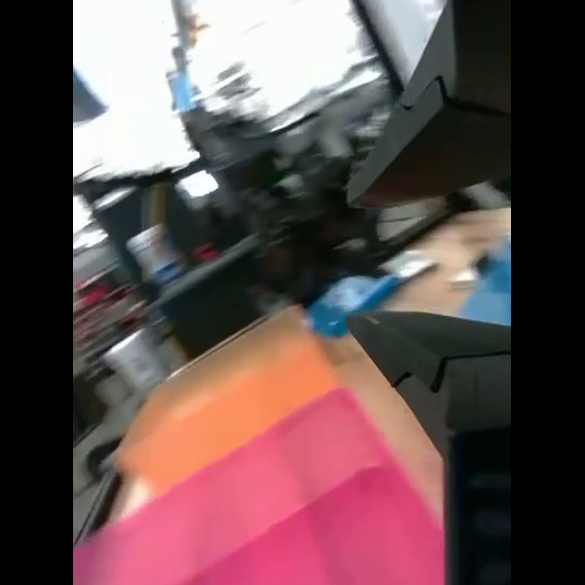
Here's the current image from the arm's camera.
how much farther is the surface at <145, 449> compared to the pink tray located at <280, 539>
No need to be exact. 17 centimeters
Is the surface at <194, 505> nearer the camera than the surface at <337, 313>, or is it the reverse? the surface at <194, 505>
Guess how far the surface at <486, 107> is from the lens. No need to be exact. 6 centimeters
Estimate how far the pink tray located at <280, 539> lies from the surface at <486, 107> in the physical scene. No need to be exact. 27 centimeters
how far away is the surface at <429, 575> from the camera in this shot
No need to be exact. 19 centimeters
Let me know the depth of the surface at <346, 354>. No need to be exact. 40 centimeters
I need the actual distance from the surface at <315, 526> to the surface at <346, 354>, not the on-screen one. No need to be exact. 18 centimeters
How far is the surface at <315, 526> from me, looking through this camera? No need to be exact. 24 centimeters
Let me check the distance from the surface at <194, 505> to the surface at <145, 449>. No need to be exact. 14 centimeters
